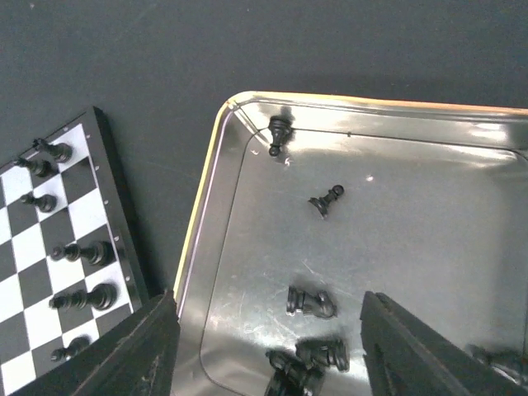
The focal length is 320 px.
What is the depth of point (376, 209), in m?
0.21
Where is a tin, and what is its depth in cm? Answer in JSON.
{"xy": [219, 206], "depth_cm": 21.3}
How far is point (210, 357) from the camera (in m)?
0.22
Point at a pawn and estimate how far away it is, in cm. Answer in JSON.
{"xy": [327, 201], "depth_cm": 21.0}
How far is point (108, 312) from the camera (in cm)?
23.3
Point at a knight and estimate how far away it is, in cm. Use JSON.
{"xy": [310, 304], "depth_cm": 19.6}
